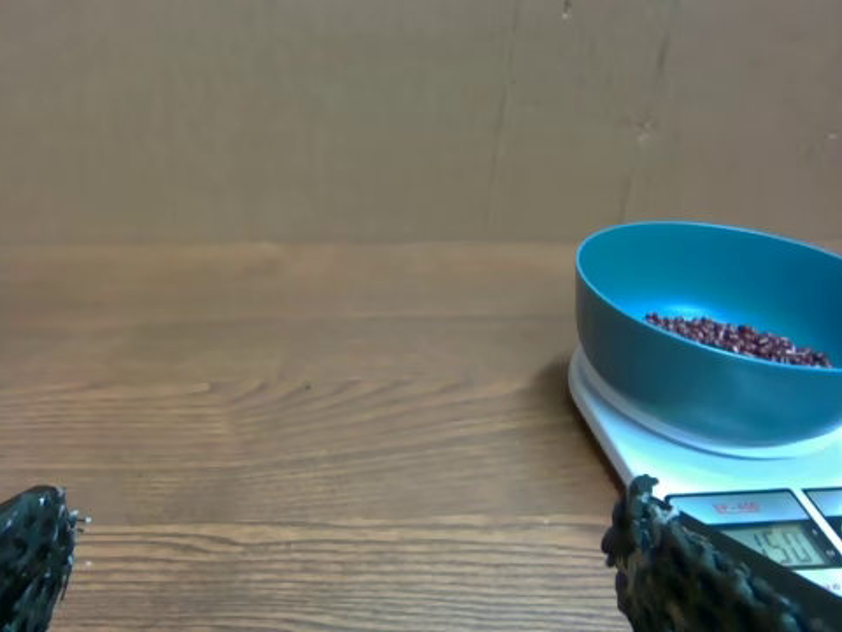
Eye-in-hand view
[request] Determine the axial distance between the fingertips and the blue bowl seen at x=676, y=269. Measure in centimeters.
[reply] about 29.2cm
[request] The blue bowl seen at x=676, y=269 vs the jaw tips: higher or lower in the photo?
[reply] higher
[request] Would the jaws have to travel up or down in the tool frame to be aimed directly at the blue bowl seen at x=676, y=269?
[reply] down
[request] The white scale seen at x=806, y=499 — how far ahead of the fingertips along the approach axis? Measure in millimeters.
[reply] about 144mm
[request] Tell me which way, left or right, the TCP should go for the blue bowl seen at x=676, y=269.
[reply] right
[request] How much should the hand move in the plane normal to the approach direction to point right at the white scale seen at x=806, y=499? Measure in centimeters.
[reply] 22.9cm to the right, then 13.4cm down
